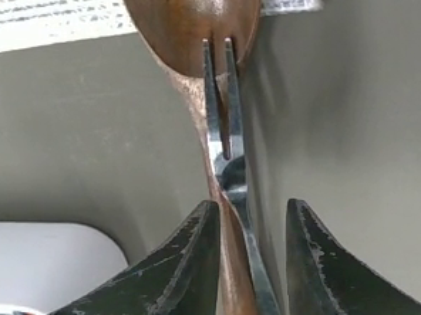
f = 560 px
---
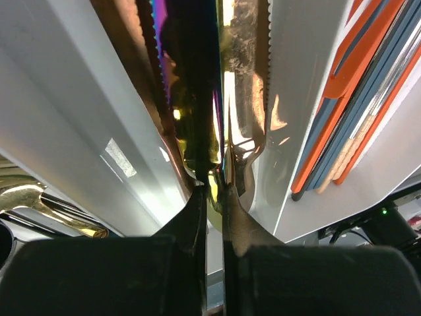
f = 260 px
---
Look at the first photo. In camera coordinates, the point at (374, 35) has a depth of 13cm.
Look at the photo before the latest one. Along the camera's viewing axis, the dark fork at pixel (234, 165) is 14cm out.
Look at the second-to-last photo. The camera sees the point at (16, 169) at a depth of 19cm.
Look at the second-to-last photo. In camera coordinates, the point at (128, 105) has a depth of 16cm.
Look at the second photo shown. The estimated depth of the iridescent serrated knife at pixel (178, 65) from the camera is 8cm.
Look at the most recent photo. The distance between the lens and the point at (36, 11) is 6cm.
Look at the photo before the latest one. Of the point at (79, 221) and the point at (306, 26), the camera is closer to the point at (306, 26).
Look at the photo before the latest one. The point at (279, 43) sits 14cm from the camera.
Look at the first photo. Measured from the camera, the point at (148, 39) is 13cm away.
